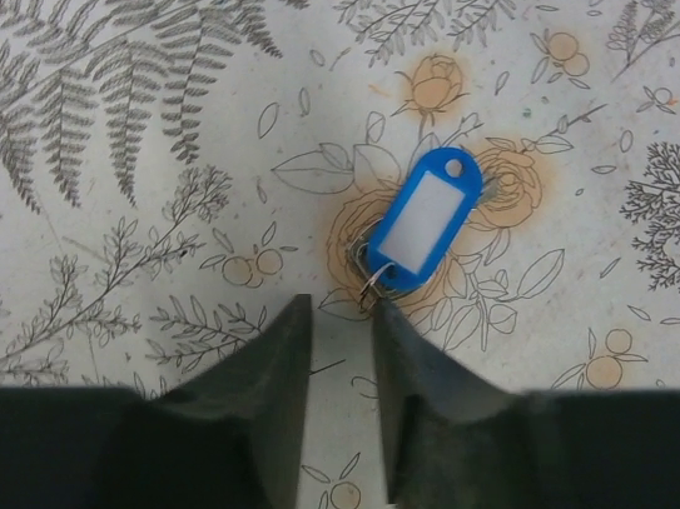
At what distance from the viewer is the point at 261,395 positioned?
3.02 inches

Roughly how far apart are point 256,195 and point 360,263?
0.04m

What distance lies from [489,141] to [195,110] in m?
0.10

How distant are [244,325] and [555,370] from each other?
0.10 meters

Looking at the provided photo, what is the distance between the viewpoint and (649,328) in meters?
0.15

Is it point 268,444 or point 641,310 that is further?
point 641,310

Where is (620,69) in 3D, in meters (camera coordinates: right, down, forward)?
(0.092, -0.061, 0.158)

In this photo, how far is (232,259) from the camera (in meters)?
0.15

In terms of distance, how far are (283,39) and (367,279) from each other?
8.3cm

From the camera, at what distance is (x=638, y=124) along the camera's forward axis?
15.7cm

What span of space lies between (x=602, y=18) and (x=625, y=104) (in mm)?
30

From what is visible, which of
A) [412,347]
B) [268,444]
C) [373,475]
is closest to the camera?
[268,444]

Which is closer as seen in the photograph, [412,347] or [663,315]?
[412,347]

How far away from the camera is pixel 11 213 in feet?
0.51

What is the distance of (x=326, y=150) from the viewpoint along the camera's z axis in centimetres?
15.6

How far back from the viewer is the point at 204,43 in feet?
0.52

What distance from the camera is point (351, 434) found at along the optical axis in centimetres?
15.0

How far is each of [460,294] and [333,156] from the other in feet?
0.19

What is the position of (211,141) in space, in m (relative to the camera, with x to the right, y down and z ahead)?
(-0.041, -0.036, 0.156)

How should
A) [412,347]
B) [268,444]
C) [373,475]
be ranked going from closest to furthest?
[268,444]
[412,347]
[373,475]

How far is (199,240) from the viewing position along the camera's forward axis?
0.15 meters

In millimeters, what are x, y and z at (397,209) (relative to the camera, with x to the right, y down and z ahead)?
(18, -14, 152)

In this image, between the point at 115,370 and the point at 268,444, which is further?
the point at 115,370
